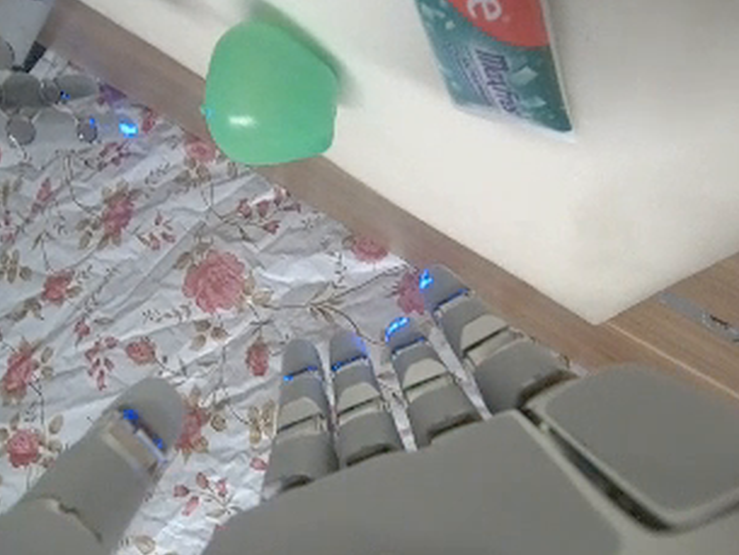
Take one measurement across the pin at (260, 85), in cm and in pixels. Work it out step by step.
Real size ≈ 7.1 cm
Opposite edges: (206, 75), (337, 100)
Apparent size = √((337 − 206)² + (100 − 75)²) = 133 px
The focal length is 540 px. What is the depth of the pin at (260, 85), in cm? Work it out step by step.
Distance = focal length × real size / apparent size = 540 × 7.1 / 133 = 28.8 cm
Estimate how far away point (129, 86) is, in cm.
74.5
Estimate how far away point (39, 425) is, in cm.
72.7
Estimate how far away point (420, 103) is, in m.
0.28
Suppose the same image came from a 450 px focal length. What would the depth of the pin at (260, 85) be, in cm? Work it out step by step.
Distance = focal length × real size / apparent size = 450 × 7.1 / 133 = 24.0 cm
